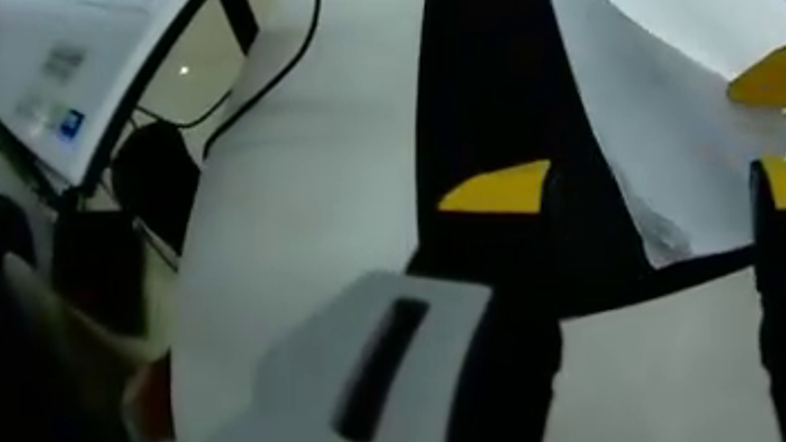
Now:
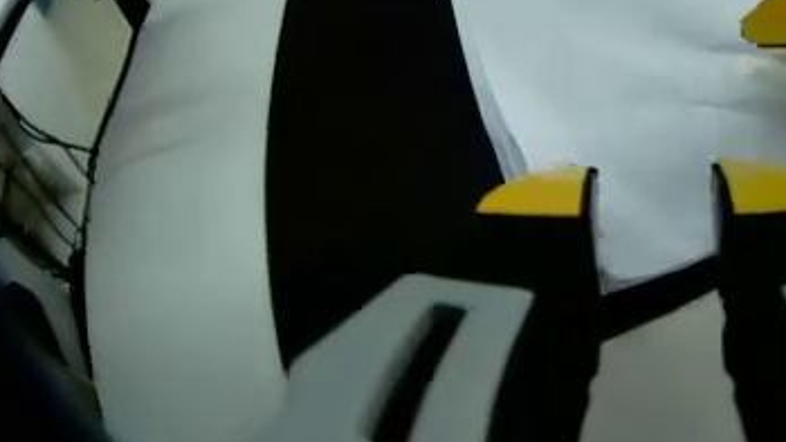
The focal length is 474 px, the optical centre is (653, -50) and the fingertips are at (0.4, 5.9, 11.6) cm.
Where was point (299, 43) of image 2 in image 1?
[435, 78]
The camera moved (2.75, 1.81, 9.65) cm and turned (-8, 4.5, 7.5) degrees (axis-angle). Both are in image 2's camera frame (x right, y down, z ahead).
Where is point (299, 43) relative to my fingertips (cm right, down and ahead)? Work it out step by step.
In image 1: (435, 78)
Lens distortion: too large to triangulate
Estimated depth ≈ 20.2 cm
Right of the camera ≈ -19.4 cm
Down from the camera ≈ 5.1 cm
Offset = (right, down, depth) - fingertips = (-19.4, 5.1, 20.2) - (0.4, 5.9, 11.6) = (-19.8, -0.8, 8.6) cm
Between the fingers? no
